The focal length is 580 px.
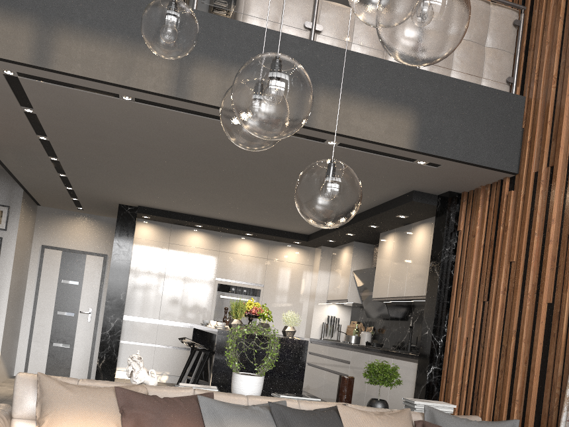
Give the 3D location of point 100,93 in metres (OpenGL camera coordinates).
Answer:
(-1.23, 0.79, -4.10)

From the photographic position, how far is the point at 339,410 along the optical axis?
328 cm

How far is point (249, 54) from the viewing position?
414 cm

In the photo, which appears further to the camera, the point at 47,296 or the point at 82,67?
the point at 47,296

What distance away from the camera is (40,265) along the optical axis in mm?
8959

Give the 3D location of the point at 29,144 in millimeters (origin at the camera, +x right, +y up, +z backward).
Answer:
(-2389, 628, -5630)

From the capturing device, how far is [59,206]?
8.99 meters

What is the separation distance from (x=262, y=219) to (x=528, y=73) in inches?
156

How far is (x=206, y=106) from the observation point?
405 cm

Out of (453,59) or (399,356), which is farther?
(399,356)

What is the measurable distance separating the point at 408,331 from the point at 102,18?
4.68 m

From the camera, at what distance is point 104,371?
764cm

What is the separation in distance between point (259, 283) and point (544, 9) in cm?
531

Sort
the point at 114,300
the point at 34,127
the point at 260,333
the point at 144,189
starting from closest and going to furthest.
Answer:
the point at 260,333 < the point at 34,127 < the point at 144,189 < the point at 114,300

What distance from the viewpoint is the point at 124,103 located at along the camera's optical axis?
166 inches

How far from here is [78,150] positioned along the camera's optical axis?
18.4 ft

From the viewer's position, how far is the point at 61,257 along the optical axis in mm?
9058

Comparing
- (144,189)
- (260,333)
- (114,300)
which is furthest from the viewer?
(114,300)

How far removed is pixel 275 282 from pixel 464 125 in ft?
15.9

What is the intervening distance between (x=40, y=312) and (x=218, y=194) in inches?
162

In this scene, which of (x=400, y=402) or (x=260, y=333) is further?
(x=400, y=402)

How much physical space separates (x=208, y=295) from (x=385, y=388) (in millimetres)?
3551

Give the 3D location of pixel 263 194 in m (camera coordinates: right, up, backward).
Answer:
(-0.23, 0.19, -6.40)
